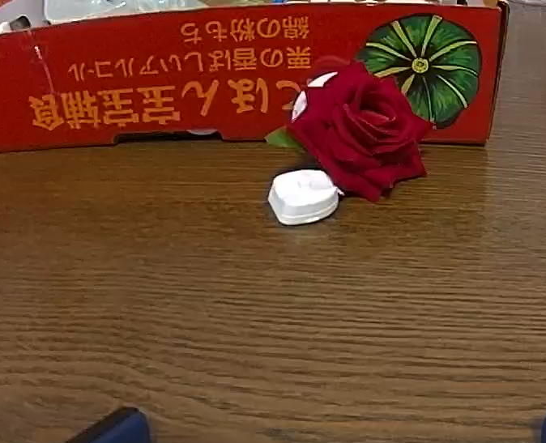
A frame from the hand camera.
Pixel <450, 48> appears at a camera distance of 25 centimeters.
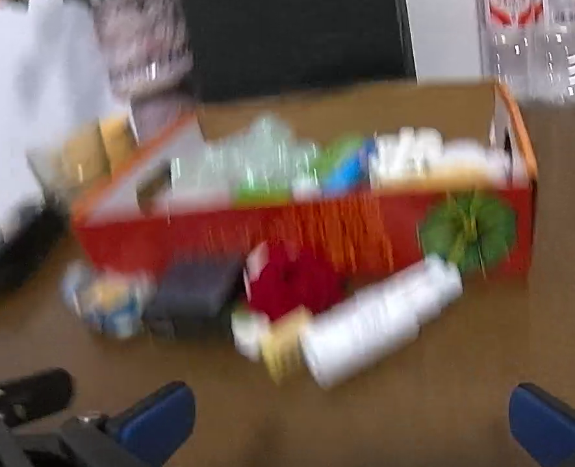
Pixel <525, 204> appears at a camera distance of 24 centimeters.
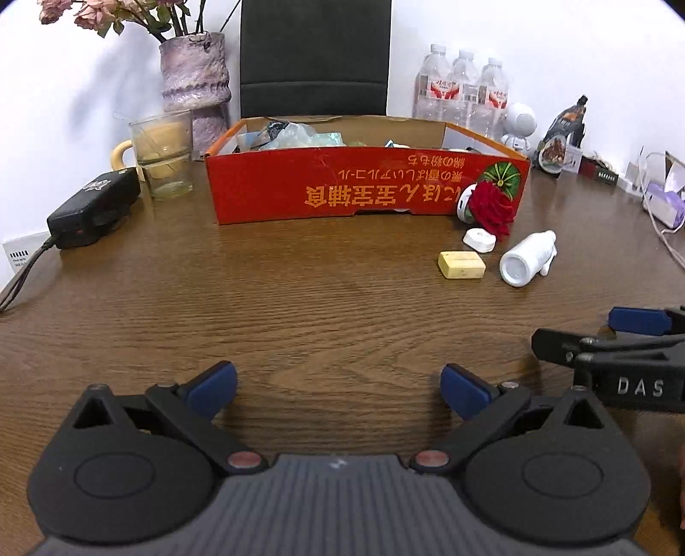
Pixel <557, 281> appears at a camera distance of 23 centimeters.
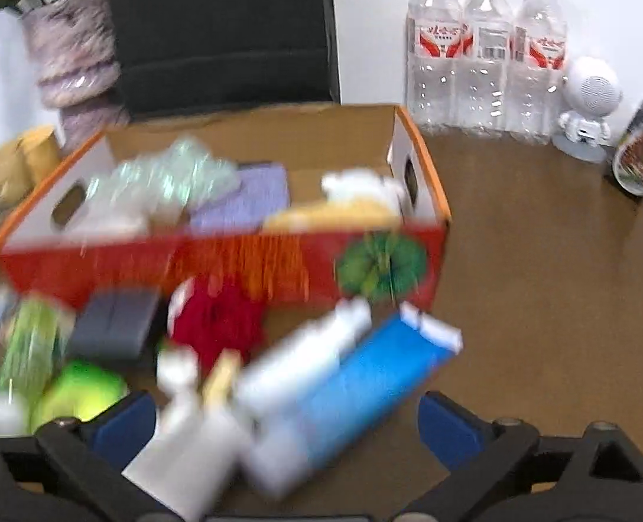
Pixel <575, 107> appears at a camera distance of 48 centimeters.
